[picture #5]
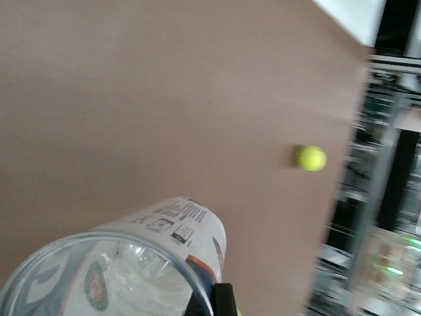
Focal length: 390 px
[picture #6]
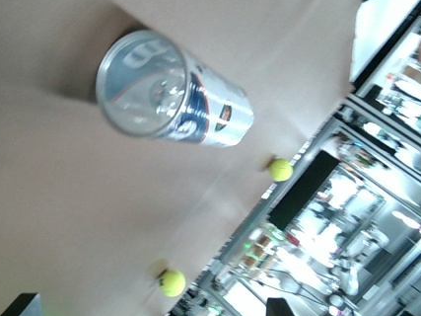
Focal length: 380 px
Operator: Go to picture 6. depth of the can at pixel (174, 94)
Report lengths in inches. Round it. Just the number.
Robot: 12
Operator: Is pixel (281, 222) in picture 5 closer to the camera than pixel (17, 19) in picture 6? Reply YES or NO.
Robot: NO
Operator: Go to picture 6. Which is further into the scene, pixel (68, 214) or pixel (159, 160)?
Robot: pixel (159, 160)
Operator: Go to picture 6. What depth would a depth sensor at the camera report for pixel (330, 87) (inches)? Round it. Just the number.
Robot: 45
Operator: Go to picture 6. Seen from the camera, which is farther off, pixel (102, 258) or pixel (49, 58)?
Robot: pixel (102, 258)
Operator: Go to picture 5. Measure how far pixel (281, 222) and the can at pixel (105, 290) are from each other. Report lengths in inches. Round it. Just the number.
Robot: 36
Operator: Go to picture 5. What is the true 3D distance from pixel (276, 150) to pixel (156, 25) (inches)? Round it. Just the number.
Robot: 19
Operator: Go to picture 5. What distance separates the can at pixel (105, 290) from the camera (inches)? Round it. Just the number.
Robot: 7
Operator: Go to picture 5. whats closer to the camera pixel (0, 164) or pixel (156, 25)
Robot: pixel (0, 164)
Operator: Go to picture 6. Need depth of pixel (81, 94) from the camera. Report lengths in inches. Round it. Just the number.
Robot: 12
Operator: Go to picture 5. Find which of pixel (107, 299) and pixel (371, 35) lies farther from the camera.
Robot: pixel (371, 35)
